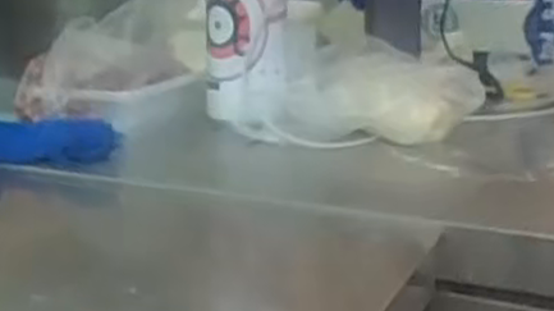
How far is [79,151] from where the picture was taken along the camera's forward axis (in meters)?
0.74

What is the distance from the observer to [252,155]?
29.15 inches

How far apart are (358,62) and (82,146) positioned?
25.3 cm

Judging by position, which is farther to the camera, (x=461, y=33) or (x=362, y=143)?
(x=461, y=33)

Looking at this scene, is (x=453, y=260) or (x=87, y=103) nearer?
(x=453, y=260)

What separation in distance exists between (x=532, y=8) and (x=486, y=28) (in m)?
0.05

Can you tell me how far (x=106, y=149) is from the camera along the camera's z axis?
75.4 centimetres

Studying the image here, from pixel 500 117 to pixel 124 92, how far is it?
1.126 feet

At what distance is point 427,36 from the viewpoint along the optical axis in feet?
3.50

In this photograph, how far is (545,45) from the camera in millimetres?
960

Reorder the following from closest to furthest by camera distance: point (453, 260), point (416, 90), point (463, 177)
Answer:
point (453, 260) < point (463, 177) < point (416, 90)

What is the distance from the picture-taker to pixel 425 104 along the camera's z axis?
2.458 feet

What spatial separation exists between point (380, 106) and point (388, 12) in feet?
0.67

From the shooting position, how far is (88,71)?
799 mm

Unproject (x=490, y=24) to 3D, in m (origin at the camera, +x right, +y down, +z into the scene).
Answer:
(0.234, -0.143, 1.011)

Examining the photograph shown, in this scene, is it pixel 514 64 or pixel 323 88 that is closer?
pixel 323 88

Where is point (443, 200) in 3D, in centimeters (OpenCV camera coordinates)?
(12.3, 3.3, 68.3)

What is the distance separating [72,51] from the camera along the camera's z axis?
0.80m

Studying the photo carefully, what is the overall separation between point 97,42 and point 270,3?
152 mm

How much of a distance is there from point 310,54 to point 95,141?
0.696 ft

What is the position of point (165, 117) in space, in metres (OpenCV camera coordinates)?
(-0.096, -0.033, 0.799)

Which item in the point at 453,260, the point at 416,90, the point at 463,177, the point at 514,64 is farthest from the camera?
the point at 514,64

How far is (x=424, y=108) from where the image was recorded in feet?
2.46
